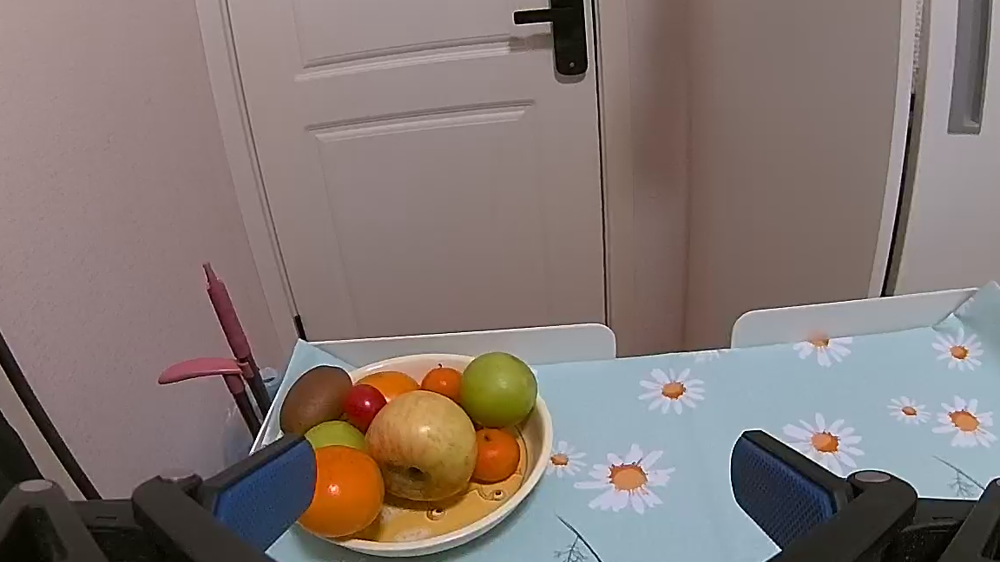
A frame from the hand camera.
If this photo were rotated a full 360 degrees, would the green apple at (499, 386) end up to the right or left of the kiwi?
Right.
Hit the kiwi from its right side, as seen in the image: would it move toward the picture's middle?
No.
